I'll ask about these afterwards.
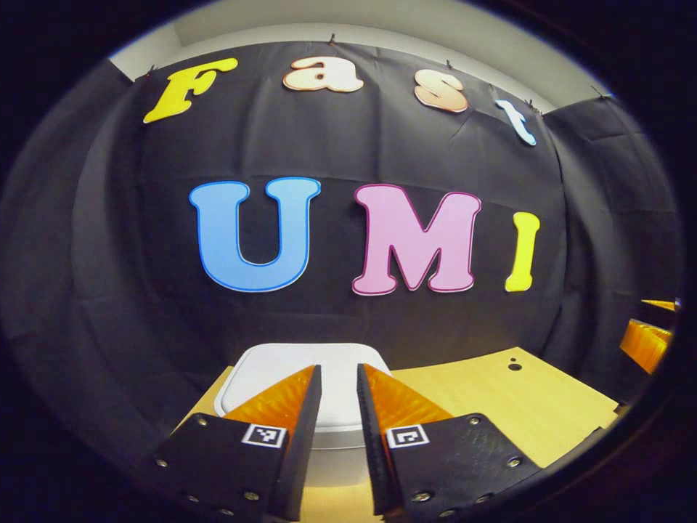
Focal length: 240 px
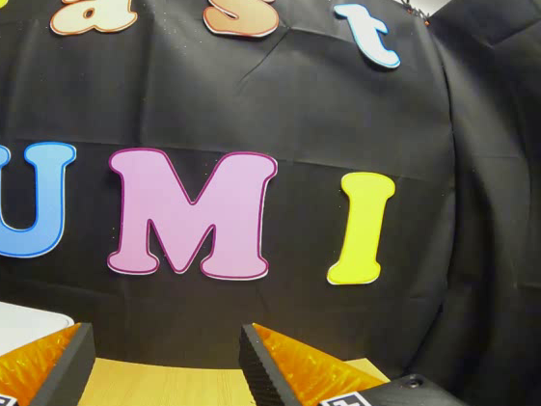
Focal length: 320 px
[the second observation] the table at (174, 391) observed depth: 58.1cm
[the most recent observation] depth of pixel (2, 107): 49.6cm
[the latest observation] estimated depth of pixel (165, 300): 62.6cm
